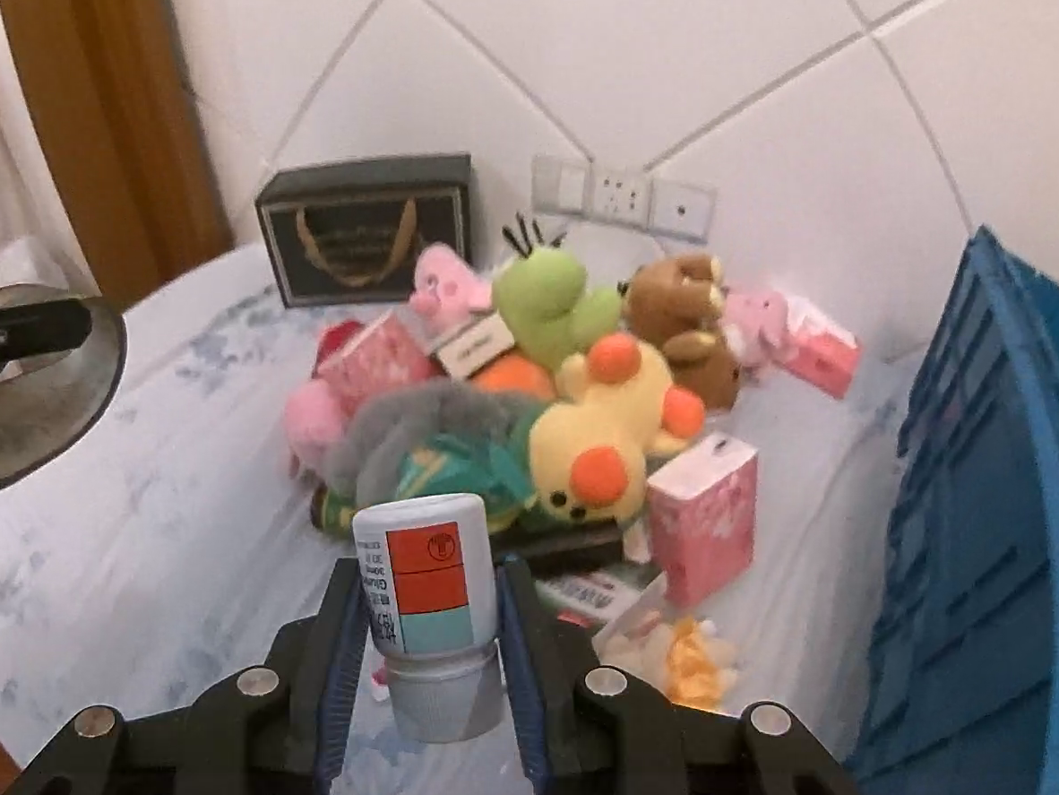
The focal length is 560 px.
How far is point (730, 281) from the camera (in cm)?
61.4
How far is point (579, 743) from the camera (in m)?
0.07
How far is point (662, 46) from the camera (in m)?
0.47
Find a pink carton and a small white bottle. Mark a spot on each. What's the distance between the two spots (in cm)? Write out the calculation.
Pink carton: pixel (823, 356), depth ≈ 46.9 cm
Small white bottle: pixel (425, 554), depth ≈ 10.3 cm
Offset across the image ≈ 39.6 cm
Depth offset = 46.9 − 10.3 = 36.6 cm
Straight-line distance = √(offset across the image² + depth offset²) = √(39.6² + 36.6²) = 53.9 cm
